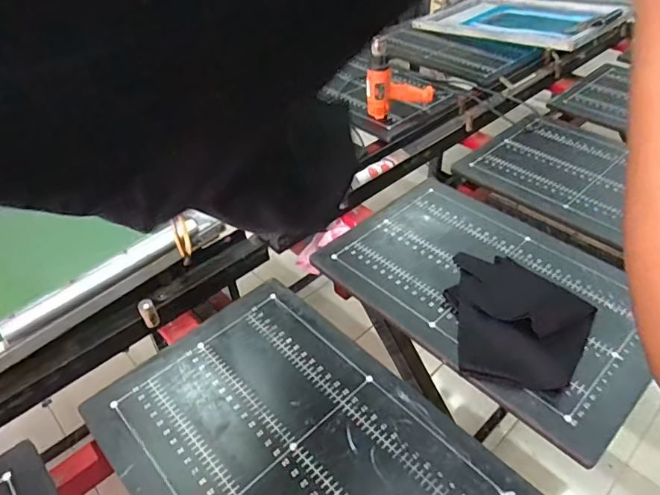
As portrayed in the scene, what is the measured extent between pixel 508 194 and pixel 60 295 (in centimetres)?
100.1

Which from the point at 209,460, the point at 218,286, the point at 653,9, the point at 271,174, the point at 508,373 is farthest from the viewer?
the point at 218,286

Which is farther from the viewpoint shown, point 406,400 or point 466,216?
point 466,216

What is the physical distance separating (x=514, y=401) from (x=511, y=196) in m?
0.59

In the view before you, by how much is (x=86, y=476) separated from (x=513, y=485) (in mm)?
650

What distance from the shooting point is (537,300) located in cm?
87.7

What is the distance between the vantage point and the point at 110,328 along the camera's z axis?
2.947 ft

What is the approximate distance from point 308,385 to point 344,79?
118.9 cm

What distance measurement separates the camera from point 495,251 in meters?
1.02

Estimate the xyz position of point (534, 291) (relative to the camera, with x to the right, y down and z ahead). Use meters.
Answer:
(0.375, 0.081, 0.899)

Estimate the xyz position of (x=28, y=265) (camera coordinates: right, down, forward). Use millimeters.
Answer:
(-803, 47, 1298)

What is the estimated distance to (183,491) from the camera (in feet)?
2.22

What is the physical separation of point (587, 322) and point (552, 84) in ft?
3.94

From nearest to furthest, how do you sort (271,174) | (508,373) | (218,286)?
1. (271,174)
2. (508,373)
3. (218,286)

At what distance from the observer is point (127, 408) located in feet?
2.54

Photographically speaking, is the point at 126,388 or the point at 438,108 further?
the point at 438,108

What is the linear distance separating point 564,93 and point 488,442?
1185 mm

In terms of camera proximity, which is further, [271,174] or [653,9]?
[271,174]

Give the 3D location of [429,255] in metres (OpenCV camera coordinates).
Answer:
(0.208, 0.016, 1.025)

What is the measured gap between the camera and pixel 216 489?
0.68 metres

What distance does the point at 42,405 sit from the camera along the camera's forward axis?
186.2cm

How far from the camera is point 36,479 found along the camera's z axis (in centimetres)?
70.7

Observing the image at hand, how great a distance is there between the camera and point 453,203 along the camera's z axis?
1166 millimetres
